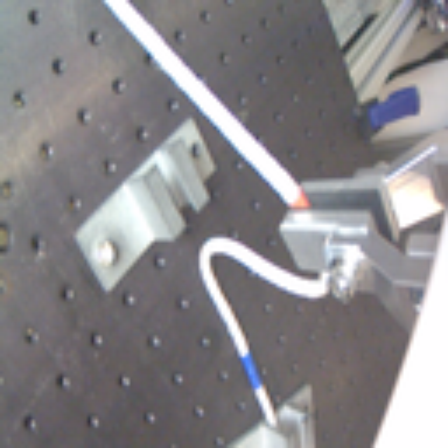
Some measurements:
* **the grey clip located at (x=152, y=215) physical width:** 1.5 inches
* **the grey clip located at (x=152, y=215) observed depth:** 7.7 inches
* **the grey clip located at (x=152, y=215) len:** 3.5 inches
